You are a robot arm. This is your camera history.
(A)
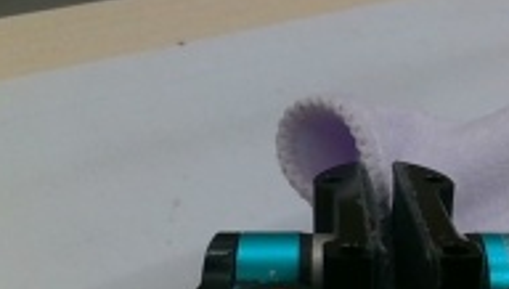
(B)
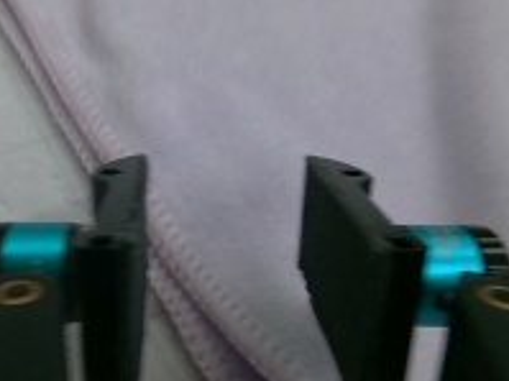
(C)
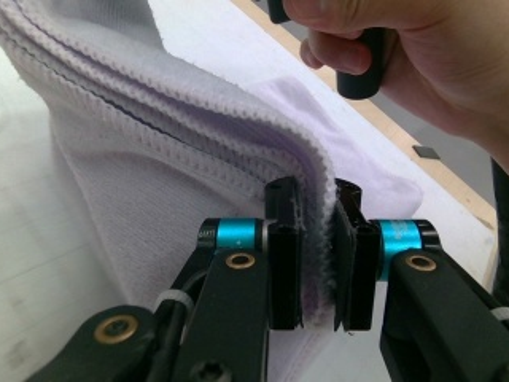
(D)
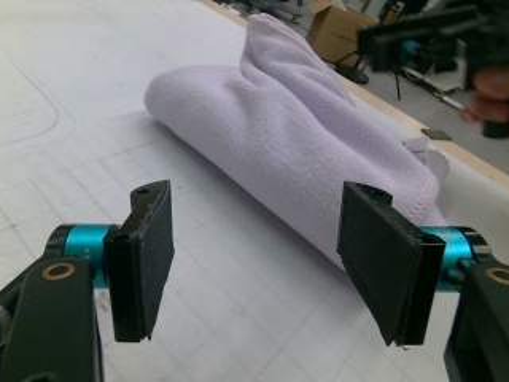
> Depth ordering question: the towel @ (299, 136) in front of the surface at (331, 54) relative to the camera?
Yep.
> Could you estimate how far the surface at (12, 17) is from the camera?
0.288 m.
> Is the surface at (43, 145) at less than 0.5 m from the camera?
Yep.
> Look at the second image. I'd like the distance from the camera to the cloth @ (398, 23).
0.199 m.
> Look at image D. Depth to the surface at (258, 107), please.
0.211 m.
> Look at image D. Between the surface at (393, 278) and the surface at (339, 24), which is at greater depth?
The surface at (339, 24).
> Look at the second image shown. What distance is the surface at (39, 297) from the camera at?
0.065 m.
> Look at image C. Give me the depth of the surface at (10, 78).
0.227 m.
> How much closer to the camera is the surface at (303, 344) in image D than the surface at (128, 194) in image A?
0.062 m.
